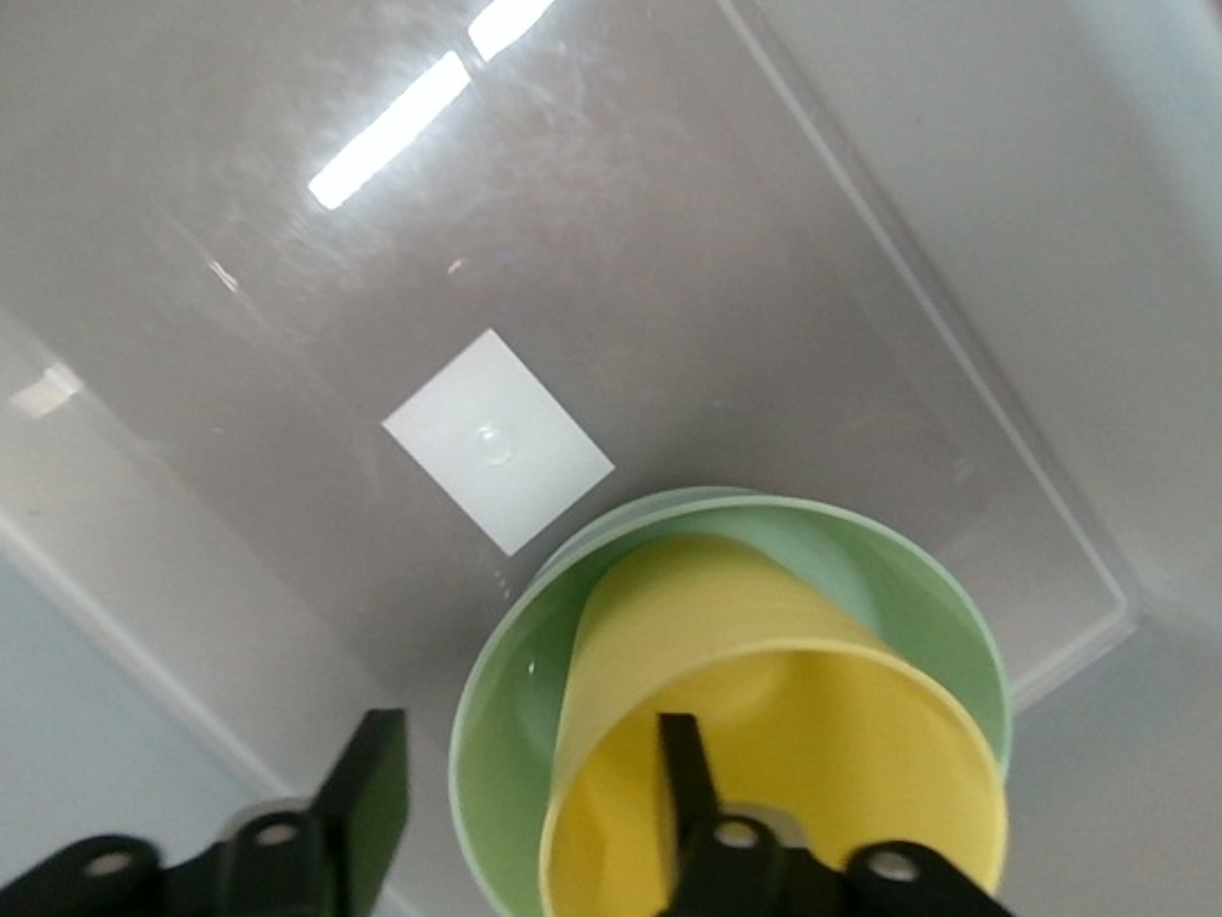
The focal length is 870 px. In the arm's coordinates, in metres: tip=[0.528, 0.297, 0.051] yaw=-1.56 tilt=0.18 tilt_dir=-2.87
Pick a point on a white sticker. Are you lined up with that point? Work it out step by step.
White sticker: pixel (498, 438)
Where the gripper would land: (530, 757)
Offset right in the image ≈ -0.006 m
Offset up in the image ≈ 0.047 m
Image right, in the arm's axes = (cos(yaw), sin(yaw)) = (cos(-1.56), sin(-1.56)) = (0.011, -1.000)
Image up, in the arm's axes = (-sin(yaw), cos(yaw)) = (1.000, 0.011)
Move = offset right × image right + offset up × image up = -0.006 × (0.011, -1.000) + 0.047 × (1.000, 0.011) = (0.047, 0.007) m
Target = tip + move = (0.528, 0.297) + (0.047, 0.007) = (0.575, 0.304) m
Length of the move = √(0.047² + 0.007²) = 0.048 m
Lined up (within 0.02 m)? 0.048 ≥ 0.02, so no
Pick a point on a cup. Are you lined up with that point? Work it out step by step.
Cup: pixel (803, 747)
Where the gripper would land: (530, 757)
Offset right in the image ≈ 0.062 m
Offset up in the image ≈ -0.021 m
Image right, in the arm's axes = (cos(yaw), sin(yaw)) = (cos(-1.56), sin(-1.56)) = (0.011, -1.000)
Image up, in the arm's axes = (-sin(yaw), cos(yaw)) = (1.000, 0.011)
Move = offset right × image right + offset up × image up = 0.062 × (0.011, -1.000) + (-0.021) × (1.000, 0.011) = (-0.020, -0.062) m
Target = tip + move = (0.528, 0.297) + (-0.020, -0.062) = (0.508, 0.235) m
Length of the move = √((-0.020)² + (-0.062)²) = 0.065 m
Lined up (within 0.02 m)? 0.065 ≥ 0.02, so no
